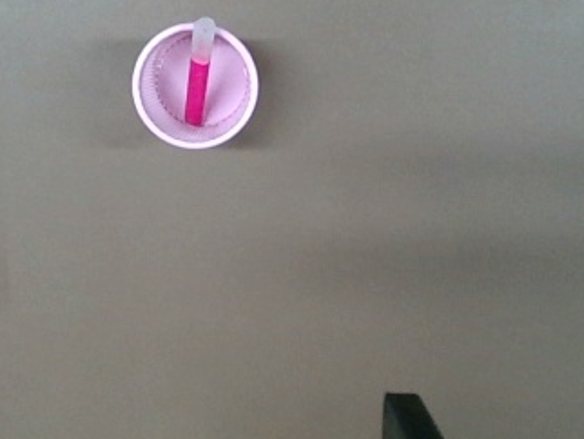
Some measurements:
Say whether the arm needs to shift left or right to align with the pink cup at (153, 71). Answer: left
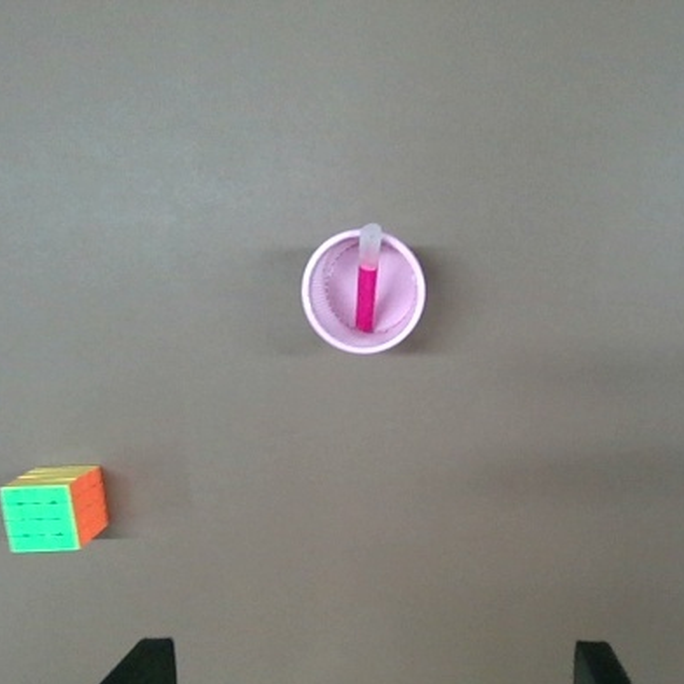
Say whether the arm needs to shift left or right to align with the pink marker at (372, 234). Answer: left
